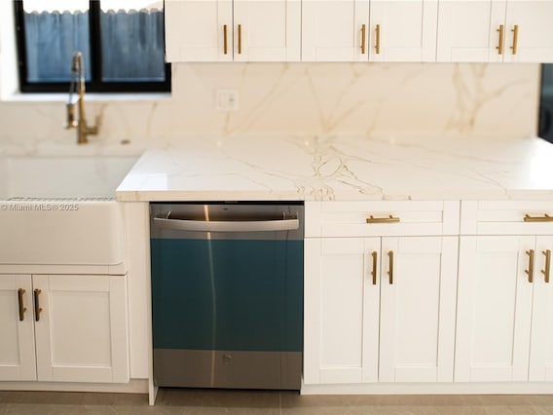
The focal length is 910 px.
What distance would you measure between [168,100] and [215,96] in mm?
204

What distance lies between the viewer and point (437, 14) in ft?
11.4

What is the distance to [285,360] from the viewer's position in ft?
10.5

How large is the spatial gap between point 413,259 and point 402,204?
0.68 feet

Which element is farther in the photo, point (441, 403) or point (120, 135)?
point (120, 135)

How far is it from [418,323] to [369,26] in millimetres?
1146

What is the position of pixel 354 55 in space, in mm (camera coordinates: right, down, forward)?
(303, -588, 3522)

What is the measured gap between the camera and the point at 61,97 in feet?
13.0

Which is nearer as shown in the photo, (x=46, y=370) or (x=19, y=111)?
(x=46, y=370)

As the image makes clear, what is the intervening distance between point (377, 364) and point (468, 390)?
1.21 feet

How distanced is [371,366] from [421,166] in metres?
0.76

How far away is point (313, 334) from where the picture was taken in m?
3.20

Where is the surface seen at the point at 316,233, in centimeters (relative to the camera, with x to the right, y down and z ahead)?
(14, 9, 310)

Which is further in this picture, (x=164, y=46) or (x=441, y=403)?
(x=164, y=46)

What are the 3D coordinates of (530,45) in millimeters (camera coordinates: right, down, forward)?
(977, -624, 3521)

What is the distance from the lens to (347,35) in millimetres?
3504

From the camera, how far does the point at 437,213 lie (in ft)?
10.1

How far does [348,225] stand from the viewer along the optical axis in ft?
10.2

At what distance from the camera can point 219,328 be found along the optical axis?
3.17 m

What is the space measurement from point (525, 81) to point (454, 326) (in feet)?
4.15

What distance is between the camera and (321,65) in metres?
3.87
